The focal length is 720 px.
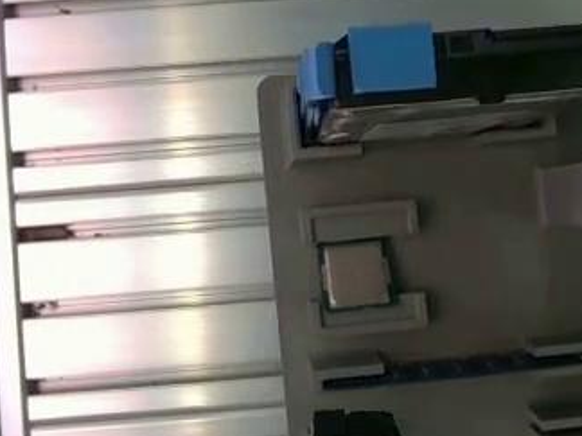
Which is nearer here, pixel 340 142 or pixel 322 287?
pixel 340 142

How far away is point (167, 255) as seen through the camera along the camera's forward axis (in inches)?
14.95

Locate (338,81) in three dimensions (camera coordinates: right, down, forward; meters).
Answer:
(0.015, -0.042, 0.219)

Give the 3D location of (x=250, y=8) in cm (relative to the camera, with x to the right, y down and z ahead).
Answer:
(-2.2, -11.3, 37.7)

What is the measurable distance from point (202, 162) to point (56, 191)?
7.9cm

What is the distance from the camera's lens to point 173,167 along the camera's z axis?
0.379m

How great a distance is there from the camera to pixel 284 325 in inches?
14.66

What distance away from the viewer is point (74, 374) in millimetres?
381

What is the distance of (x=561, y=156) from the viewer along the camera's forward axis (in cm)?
37.2

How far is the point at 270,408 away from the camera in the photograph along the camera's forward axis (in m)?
0.382

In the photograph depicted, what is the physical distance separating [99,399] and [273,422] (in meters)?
0.092

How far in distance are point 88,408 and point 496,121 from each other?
253mm

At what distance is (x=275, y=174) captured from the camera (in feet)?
1.217

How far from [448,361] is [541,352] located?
0.152 ft

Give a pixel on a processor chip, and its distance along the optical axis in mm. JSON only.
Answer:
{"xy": [354, 275], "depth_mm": 363}

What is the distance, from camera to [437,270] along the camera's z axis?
14.64 inches

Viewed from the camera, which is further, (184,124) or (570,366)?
(184,124)

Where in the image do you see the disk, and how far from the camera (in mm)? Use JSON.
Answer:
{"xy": [489, 74], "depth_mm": 223}

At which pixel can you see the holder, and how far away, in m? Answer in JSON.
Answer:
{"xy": [489, 304], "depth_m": 0.373}
